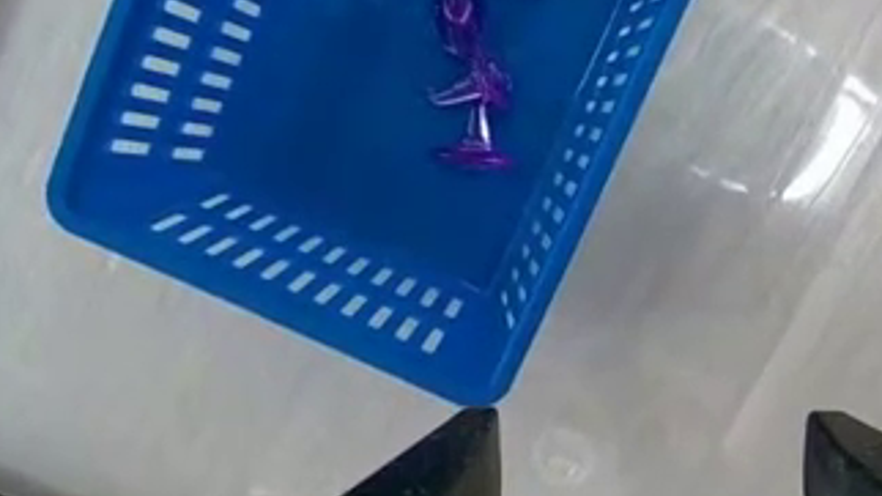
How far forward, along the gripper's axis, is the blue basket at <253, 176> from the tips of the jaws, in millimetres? 145 millimetres or so.
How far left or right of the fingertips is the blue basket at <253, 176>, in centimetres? 10.0 centimetres to the left, roughly.
